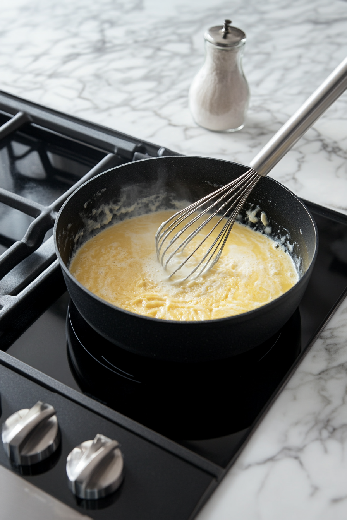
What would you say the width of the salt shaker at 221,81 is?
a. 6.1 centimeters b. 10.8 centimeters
a
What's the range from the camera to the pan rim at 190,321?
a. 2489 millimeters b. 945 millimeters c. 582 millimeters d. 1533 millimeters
c
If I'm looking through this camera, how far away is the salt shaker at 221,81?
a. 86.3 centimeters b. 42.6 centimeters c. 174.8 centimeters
a
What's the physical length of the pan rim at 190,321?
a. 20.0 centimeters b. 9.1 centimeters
a
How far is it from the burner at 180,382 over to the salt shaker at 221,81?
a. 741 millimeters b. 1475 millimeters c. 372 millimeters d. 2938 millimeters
c
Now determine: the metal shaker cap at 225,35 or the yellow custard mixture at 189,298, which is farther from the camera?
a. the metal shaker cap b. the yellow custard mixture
a
